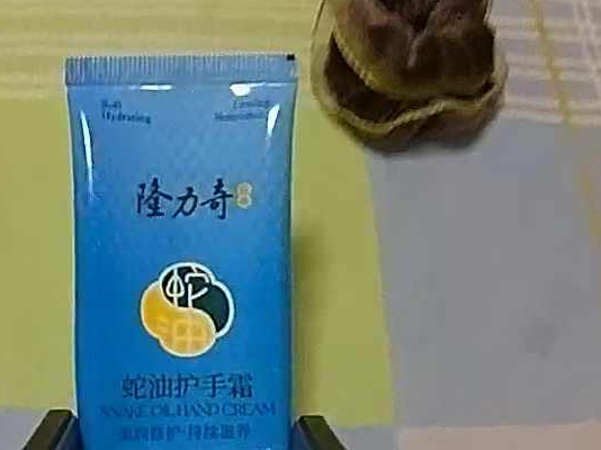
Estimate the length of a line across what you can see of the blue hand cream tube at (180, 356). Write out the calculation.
True span ≈ 3.9 cm
Edges: (75, 357), (290, 355)
Apparent span = √((290 - 75)² + (357 - 355)²) = 215 px
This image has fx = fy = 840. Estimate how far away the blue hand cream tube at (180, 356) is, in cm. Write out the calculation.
Distance = focal length · true span / apparent span = 840 · 3.9 / 215 = 15.2 cm
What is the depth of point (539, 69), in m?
0.262
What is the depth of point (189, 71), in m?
0.154
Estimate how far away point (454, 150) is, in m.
0.246
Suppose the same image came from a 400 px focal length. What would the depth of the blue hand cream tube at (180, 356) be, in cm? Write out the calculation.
Distance = focal length · true span / apparent span = 400 · 3.9 / 215 = 7.3 cm
